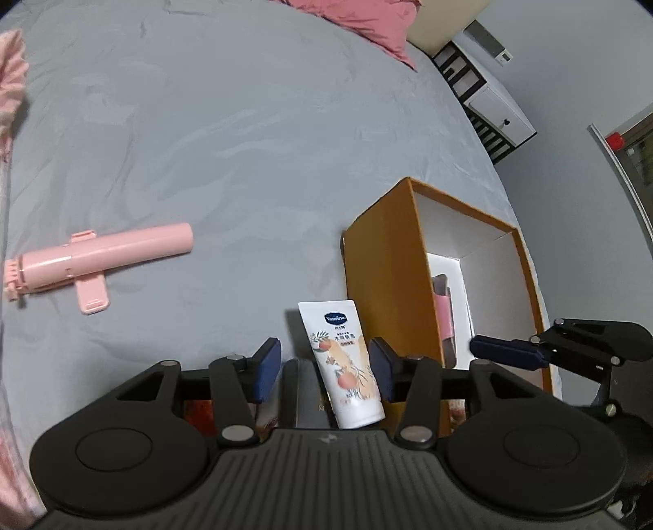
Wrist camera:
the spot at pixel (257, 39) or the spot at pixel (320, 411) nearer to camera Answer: Should be the spot at pixel (320, 411).
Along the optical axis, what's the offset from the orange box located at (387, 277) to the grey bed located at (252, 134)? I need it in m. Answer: Approximately 0.083 m.
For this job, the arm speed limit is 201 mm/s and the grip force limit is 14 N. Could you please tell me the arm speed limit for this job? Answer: The arm speed limit for this job is 201 mm/s.
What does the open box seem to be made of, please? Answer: It seems to be made of cardboard.
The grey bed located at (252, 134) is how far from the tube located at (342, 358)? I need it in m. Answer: Estimated: 0.294 m.
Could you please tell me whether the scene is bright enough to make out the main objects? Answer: Yes, the scene is evenly lit and the main objects are easy to make out.
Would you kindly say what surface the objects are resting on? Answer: A bed with a grey sheet
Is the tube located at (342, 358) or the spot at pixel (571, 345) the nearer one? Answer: The closer one is the spot at pixel (571, 345).
